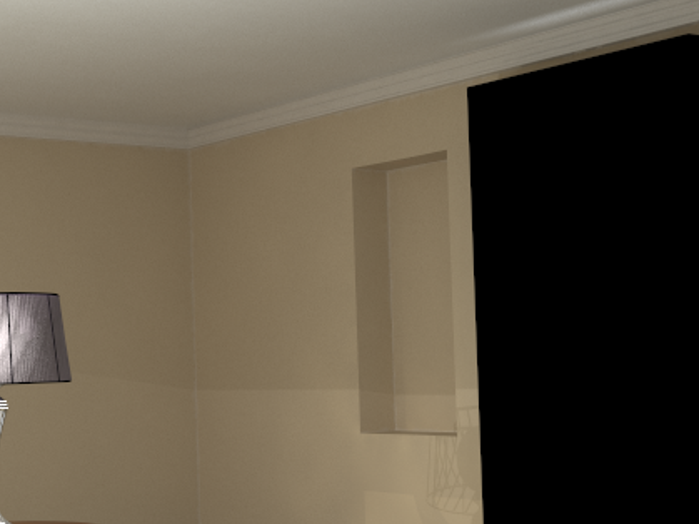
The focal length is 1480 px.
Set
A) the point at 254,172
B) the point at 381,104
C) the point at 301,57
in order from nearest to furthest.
the point at 301,57, the point at 381,104, the point at 254,172

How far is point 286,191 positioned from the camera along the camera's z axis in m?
7.94

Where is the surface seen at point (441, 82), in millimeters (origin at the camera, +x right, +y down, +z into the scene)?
(421, -833, 6946)

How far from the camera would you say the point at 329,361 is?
25.0 ft

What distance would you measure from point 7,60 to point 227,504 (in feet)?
9.83

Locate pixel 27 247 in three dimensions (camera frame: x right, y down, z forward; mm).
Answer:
(-1757, -78, 7956)

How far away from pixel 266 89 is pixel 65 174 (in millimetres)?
1367

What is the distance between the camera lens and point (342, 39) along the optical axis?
253 inches

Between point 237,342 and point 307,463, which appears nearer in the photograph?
point 307,463

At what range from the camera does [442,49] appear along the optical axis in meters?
6.74

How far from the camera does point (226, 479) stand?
8.33 meters

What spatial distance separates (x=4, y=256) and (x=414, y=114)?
239 centimetres

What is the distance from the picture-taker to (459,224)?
690 centimetres

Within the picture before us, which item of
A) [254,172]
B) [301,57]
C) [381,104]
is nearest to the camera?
[301,57]

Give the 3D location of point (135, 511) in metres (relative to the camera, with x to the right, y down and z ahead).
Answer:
(-1.21, 1.41, 8.27)

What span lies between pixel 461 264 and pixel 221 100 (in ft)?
5.69

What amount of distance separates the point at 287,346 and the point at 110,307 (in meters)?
1.09

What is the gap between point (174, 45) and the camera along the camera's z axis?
6.42 metres

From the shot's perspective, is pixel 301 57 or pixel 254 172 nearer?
pixel 301 57

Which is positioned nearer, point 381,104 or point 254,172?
point 381,104

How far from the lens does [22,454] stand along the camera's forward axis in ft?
25.7

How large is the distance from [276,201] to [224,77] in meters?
1.03

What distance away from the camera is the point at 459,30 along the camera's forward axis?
6.38 metres
